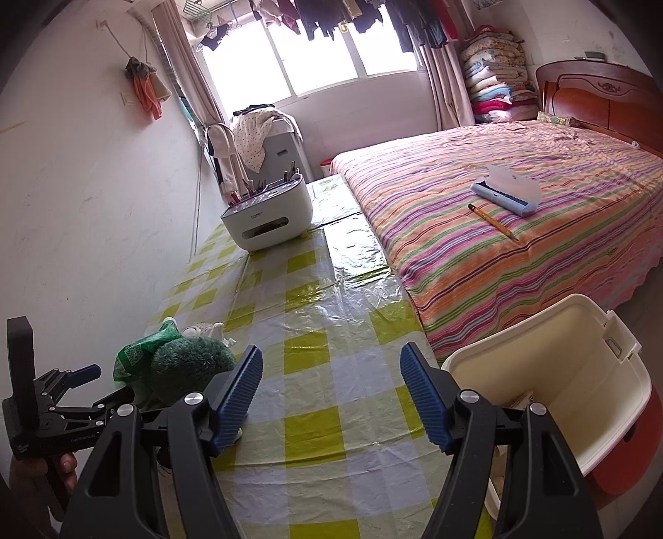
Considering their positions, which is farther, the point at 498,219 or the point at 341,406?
the point at 498,219

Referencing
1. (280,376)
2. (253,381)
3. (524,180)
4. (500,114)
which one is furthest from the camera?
(500,114)

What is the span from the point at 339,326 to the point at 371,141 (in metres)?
2.684

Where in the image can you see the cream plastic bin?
[550,372]

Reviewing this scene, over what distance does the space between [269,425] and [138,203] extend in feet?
3.305

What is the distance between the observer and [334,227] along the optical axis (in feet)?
1.830

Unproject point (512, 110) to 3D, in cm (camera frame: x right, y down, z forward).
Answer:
(163.5, -155.8, 146.0)

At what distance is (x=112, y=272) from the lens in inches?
23.42

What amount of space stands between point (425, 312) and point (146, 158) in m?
1.258

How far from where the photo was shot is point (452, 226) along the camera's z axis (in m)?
0.395

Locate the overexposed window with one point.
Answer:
(315,54)

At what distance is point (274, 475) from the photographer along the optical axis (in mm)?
176

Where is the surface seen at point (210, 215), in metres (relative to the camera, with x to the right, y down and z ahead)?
(-0.720, -0.394, 1.356)

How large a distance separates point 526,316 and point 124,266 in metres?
1.086

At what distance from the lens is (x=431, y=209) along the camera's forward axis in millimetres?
462

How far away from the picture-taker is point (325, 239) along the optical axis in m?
0.521

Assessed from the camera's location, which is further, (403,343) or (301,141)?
(301,141)

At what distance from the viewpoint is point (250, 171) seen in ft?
6.358

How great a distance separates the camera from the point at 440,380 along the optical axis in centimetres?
8.7
